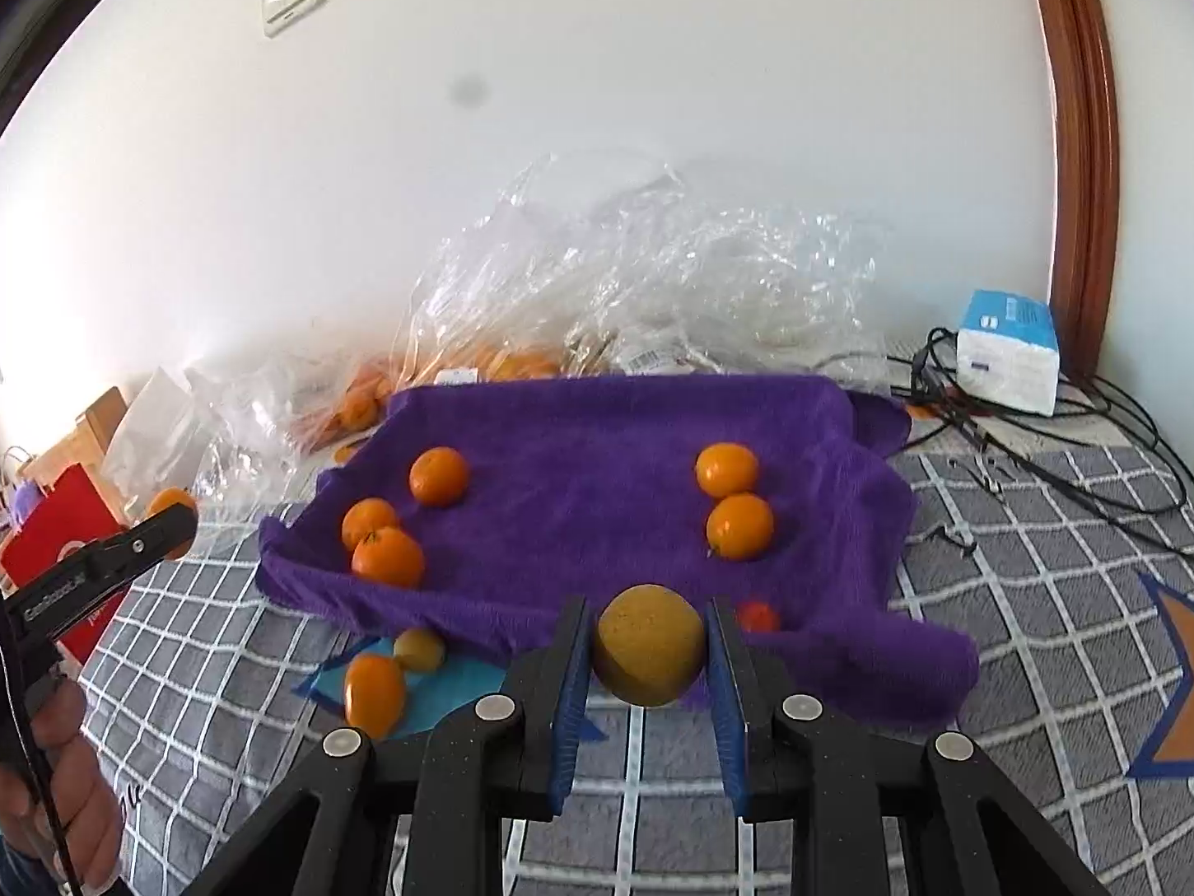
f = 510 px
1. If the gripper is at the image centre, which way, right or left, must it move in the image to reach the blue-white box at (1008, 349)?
Right.
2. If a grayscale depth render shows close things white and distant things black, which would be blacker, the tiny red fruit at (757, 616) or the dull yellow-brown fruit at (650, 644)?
The tiny red fruit.
